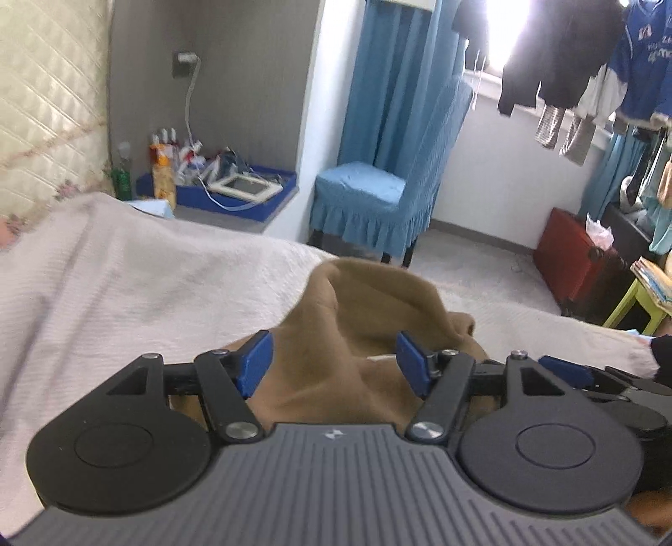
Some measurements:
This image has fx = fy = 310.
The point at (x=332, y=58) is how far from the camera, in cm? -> 96.2
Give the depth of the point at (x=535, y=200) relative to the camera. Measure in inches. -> 67.9
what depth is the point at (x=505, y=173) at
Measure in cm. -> 167.0
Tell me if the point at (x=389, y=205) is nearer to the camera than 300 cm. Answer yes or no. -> yes
